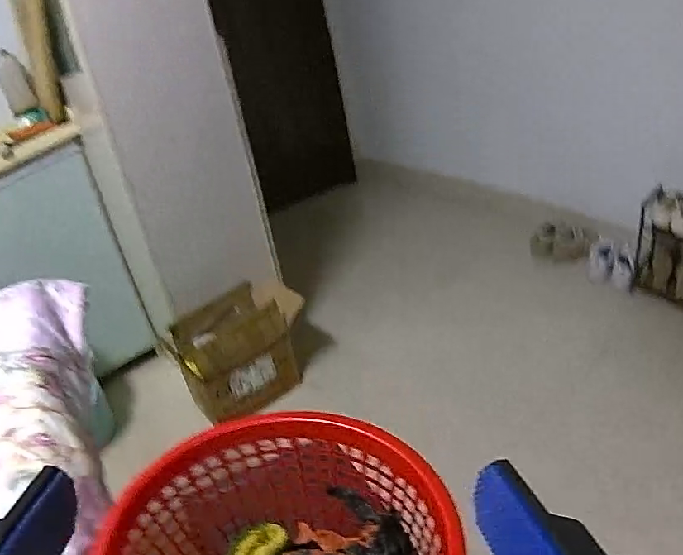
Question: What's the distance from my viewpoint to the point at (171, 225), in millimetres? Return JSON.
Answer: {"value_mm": 1126}

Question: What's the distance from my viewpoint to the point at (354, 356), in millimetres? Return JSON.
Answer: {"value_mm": 1393}

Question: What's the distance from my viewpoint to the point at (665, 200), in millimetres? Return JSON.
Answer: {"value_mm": 1335}

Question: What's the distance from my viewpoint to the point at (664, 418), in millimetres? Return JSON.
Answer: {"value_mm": 1019}

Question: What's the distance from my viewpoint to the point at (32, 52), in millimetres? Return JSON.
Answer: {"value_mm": 1108}

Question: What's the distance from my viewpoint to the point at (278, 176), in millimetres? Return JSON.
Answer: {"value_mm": 2321}

